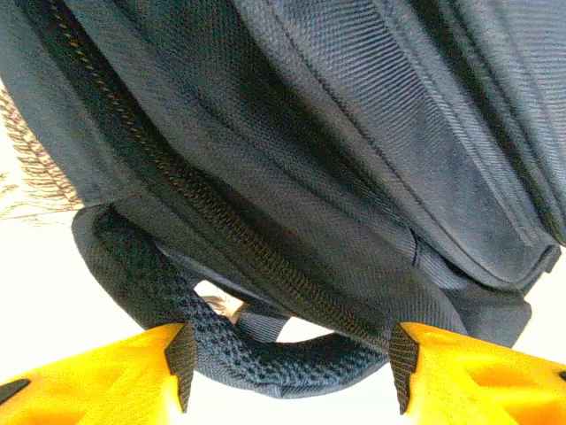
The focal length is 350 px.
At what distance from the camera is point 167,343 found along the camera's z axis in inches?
3.03

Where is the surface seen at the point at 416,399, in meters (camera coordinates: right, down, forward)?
(0.029, 0.041, 0.076)

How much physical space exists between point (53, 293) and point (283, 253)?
0.10 meters

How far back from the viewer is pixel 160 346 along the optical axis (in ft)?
0.25

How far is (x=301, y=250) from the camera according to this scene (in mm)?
99

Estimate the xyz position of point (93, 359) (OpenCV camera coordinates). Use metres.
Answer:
(-0.040, 0.030, 0.071)

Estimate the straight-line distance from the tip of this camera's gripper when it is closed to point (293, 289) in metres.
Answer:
0.01

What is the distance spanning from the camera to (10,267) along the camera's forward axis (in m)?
0.12

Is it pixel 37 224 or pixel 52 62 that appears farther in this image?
pixel 37 224

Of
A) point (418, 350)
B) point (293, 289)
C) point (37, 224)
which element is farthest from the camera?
point (37, 224)

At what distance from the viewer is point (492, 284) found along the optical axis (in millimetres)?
133

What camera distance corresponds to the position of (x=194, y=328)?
0.10 meters

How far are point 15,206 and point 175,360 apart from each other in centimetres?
9.0

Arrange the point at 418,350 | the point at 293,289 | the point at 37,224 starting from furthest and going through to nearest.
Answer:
the point at 37,224 > the point at 293,289 > the point at 418,350

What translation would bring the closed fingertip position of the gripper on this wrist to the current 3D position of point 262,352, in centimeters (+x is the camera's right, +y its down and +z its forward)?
(-1.0, 1.2, 2.0)

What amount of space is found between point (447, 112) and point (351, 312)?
6.5 centimetres

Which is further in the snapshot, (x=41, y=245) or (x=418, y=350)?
(x=41, y=245)

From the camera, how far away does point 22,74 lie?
8.2 centimetres

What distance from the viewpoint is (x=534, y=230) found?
13.4 cm

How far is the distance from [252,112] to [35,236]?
102mm

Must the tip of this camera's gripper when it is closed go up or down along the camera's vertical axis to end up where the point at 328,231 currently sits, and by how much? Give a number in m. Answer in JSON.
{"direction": "up", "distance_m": 0.029}

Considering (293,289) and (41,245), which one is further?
(41,245)

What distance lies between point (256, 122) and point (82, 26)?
0.04 metres

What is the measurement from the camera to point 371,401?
24.4cm

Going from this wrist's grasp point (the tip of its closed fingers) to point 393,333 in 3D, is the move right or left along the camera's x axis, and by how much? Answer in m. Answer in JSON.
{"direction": "right", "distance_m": 0.026}

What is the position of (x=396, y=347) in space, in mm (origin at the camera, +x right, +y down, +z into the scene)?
(29, 35, 89)

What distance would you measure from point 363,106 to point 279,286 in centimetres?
5.4
